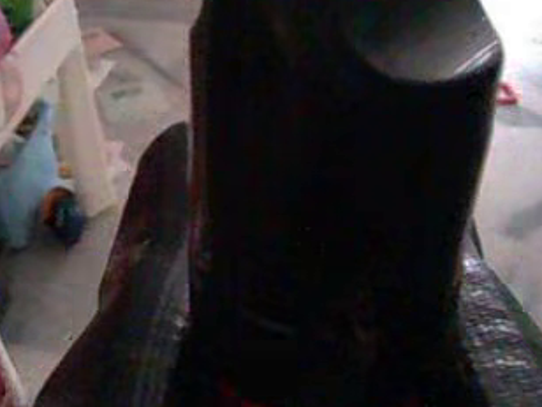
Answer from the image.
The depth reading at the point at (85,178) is 1143 millimetres.
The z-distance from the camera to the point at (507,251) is 1115 millimetres.
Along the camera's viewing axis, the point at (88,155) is 1126 millimetres out.
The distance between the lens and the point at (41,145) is 1132 millimetres.
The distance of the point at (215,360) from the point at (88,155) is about 1103 millimetres.
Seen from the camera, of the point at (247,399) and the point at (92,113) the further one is the point at (92,113).
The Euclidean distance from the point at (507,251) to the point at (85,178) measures 671 millimetres.
